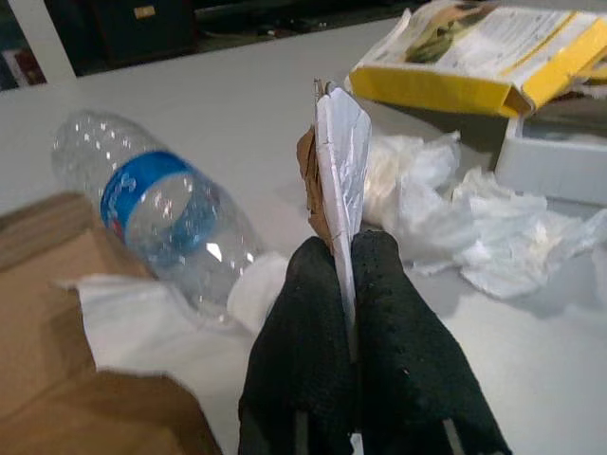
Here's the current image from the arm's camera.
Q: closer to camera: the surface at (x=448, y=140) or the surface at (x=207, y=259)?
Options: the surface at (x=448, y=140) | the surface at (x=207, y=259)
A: the surface at (x=207, y=259)
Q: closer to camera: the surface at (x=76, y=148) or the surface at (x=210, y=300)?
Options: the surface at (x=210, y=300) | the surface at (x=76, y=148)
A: the surface at (x=210, y=300)
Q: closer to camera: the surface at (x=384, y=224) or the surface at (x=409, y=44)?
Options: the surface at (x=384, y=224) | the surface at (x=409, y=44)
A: the surface at (x=384, y=224)
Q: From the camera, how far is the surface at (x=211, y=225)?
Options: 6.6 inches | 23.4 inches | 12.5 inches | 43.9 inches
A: 6.6 inches
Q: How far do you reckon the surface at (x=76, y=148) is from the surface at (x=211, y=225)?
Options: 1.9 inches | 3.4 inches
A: 3.4 inches
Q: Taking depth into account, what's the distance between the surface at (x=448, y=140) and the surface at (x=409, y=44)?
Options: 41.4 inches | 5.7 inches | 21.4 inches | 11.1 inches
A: 5.7 inches
